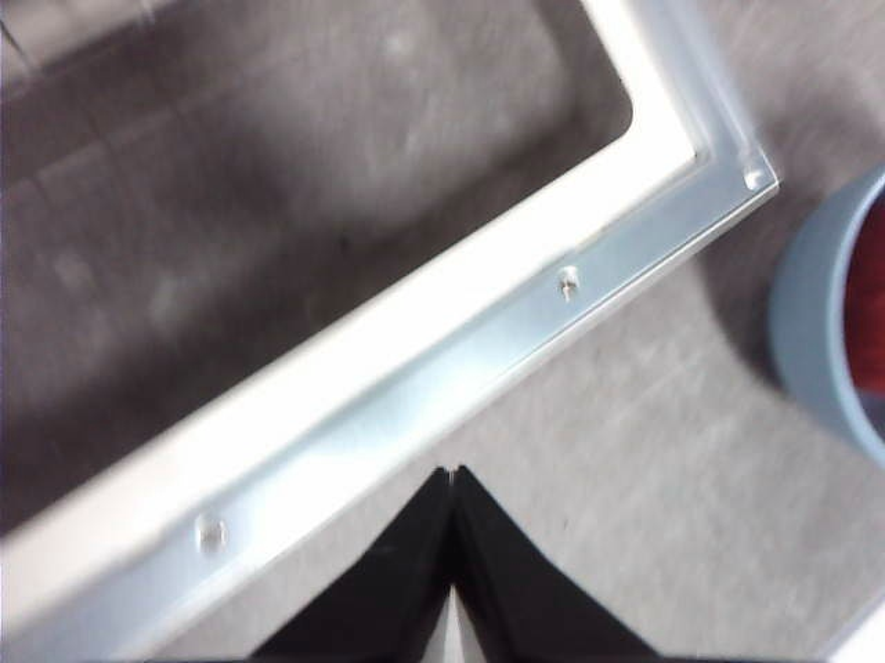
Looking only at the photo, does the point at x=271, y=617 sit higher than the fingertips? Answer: no
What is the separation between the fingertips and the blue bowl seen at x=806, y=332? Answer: 16.0 centimetres
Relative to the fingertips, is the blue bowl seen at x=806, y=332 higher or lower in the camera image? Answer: higher
